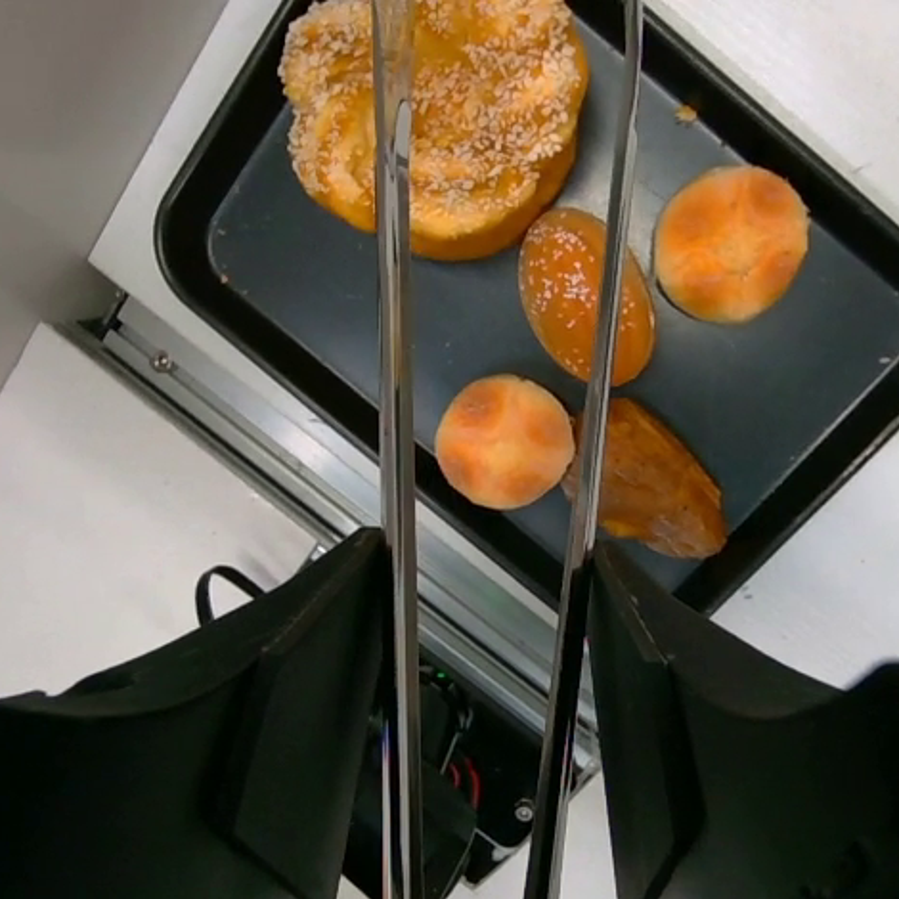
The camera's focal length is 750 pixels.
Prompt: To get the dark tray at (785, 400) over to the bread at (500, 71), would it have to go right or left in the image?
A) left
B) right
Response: A

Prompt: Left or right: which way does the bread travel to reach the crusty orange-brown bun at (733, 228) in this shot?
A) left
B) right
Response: B

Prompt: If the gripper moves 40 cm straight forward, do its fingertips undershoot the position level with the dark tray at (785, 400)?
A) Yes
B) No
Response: B

